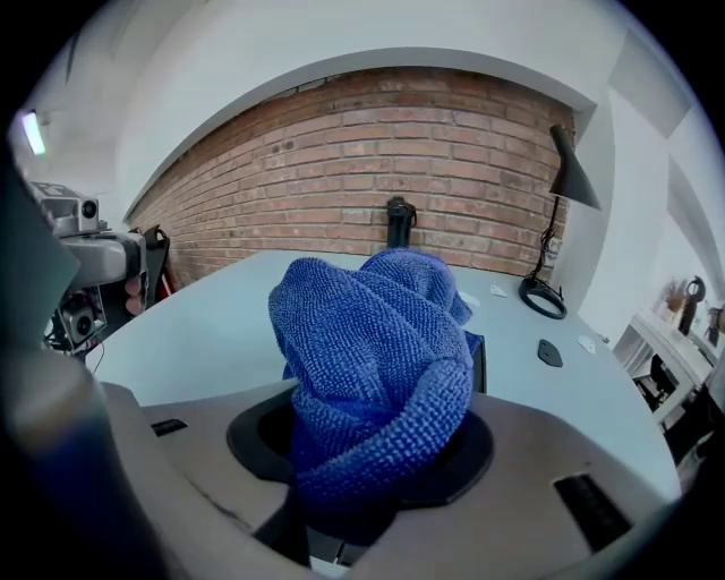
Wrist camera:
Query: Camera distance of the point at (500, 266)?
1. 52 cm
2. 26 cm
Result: 1
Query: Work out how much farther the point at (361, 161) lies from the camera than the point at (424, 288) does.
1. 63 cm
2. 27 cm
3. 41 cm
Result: 3
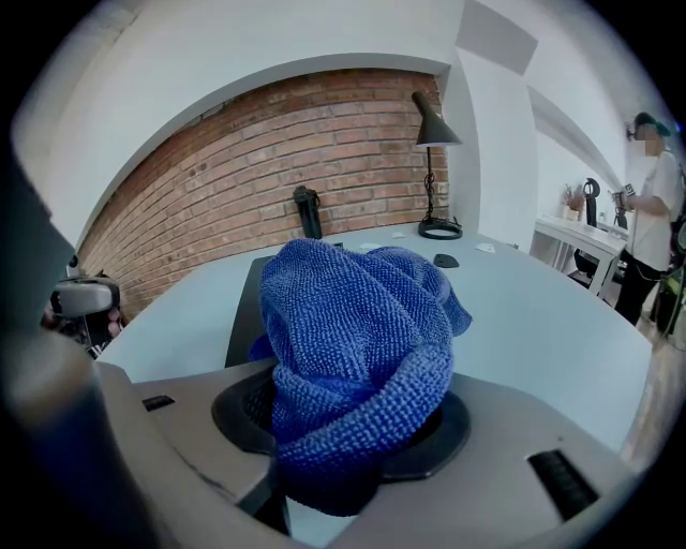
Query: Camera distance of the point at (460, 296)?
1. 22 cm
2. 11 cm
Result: 1
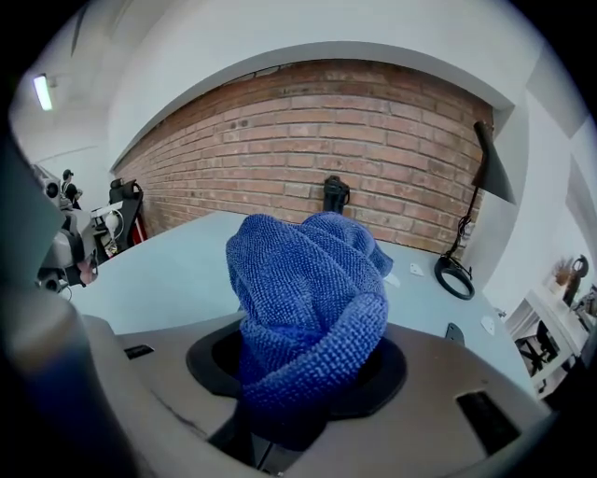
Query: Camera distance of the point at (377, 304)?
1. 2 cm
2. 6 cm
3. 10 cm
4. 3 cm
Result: 2
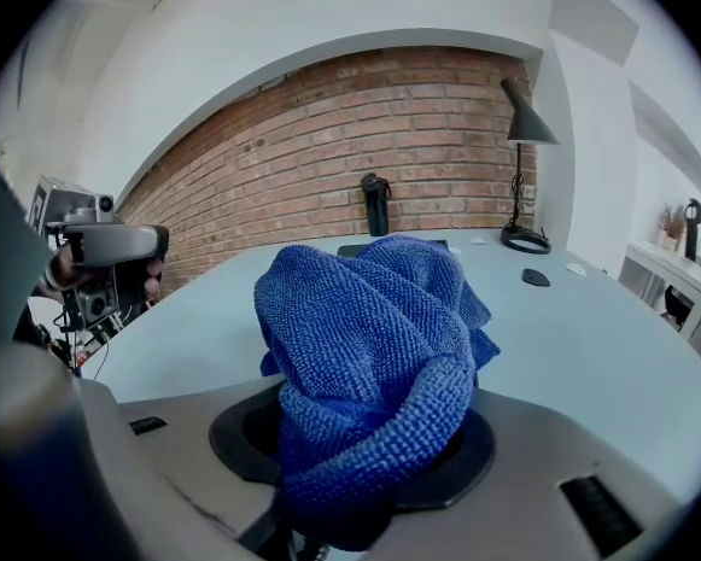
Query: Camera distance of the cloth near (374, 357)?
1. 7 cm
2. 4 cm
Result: 1
